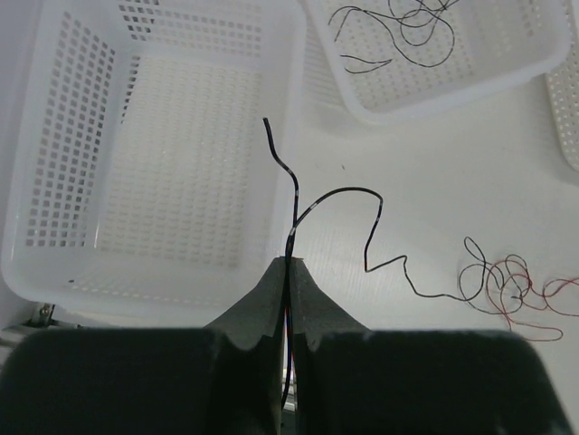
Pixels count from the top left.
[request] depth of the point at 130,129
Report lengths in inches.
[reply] The camera is 17.8 in from the point at 130,129.
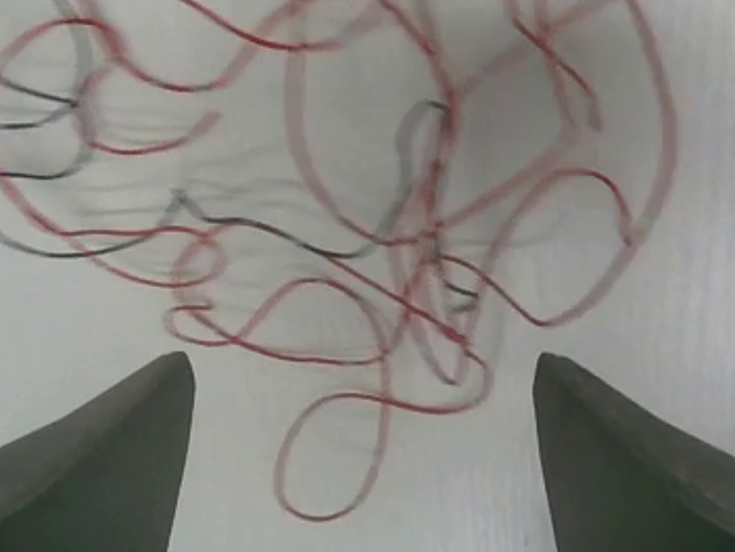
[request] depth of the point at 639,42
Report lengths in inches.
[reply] The camera is 8.3 in from the point at 639,42.
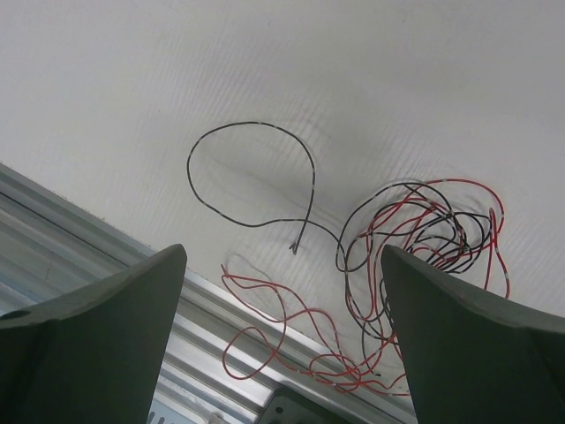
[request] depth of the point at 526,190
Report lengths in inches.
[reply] The camera is 9.0 in from the point at 526,190.
